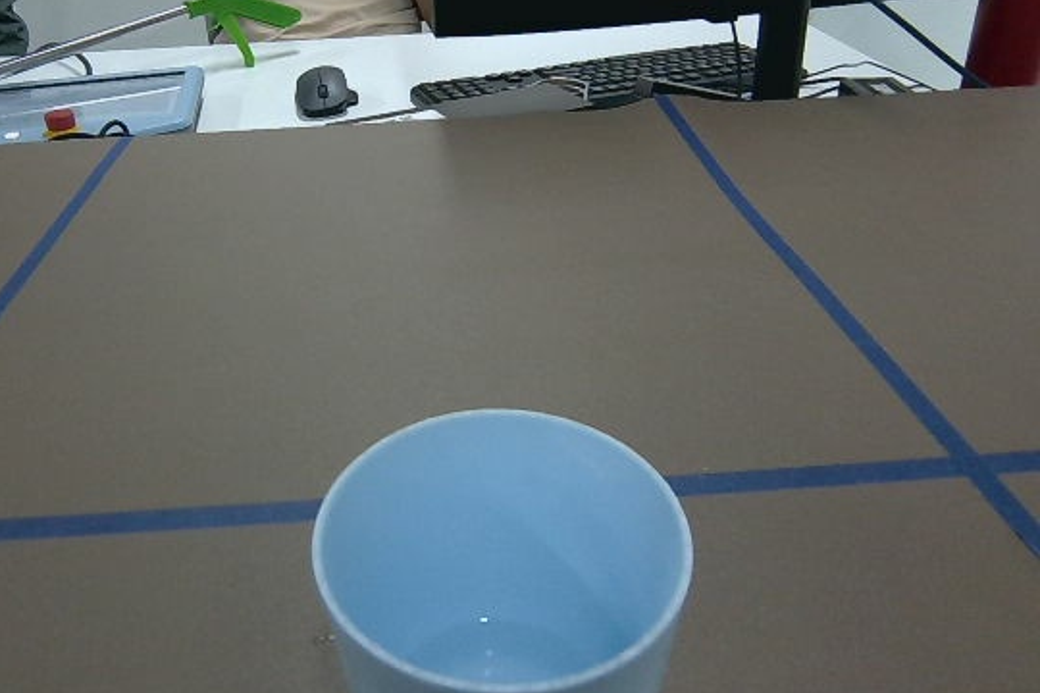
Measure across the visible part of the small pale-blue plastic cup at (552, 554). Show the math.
Physical size ≈ 7.7 cm
Endpoints: (312, 554), (692, 554)
Size in the image = 692 - 312 = 380 px
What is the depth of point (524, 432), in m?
0.218
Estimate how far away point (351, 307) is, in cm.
42.8
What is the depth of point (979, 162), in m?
0.555
